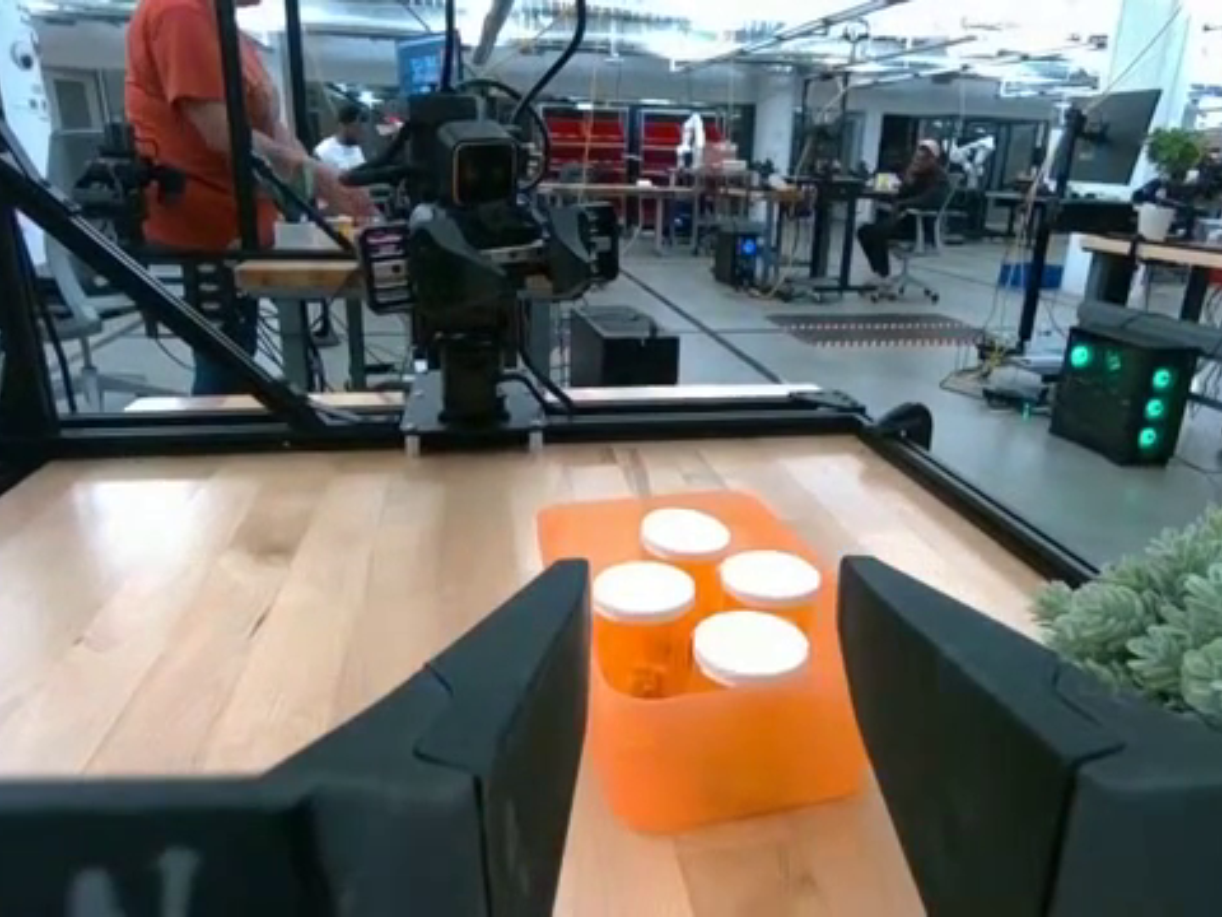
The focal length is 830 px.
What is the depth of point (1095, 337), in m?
3.263
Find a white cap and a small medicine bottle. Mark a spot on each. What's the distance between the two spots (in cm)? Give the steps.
White cap: at (752, 648), depth ≈ 33.0 cm
Small medicine bottle: at (640, 589), depth ≈ 37.3 cm
Offset across the image ≈ 4.8 cm
Depth offset = 37.3 - 33.0 = 4.3 cm
Distance = sqrt(offset across the image^2 + depth offset^2) = sqrt(4.8^2 + 4.3^2) = 6.4 cm
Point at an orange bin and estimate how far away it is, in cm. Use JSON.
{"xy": [714, 755], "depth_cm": 31.2}
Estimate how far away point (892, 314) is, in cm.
474.5
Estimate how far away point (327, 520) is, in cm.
59.6
